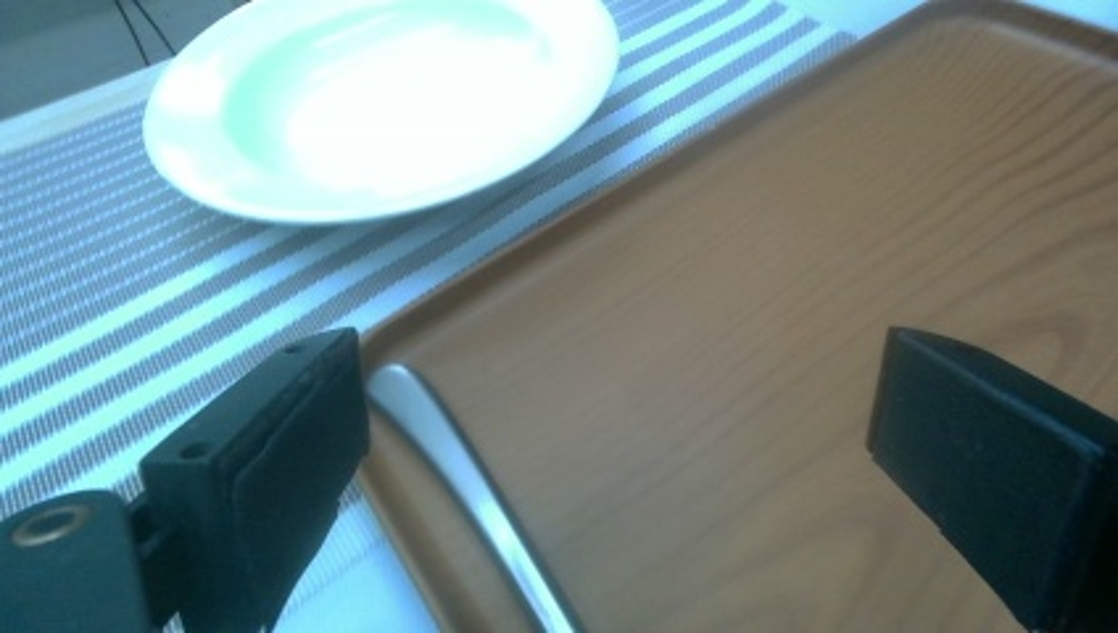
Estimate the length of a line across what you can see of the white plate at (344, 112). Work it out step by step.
Real size ≈ 19.5 cm
Opposite edges: (146, 112), (591, 112)
Size in pixels = 591 - 146 = 445 px
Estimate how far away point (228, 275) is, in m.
0.233
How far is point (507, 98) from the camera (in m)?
0.276
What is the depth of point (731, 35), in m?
0.313
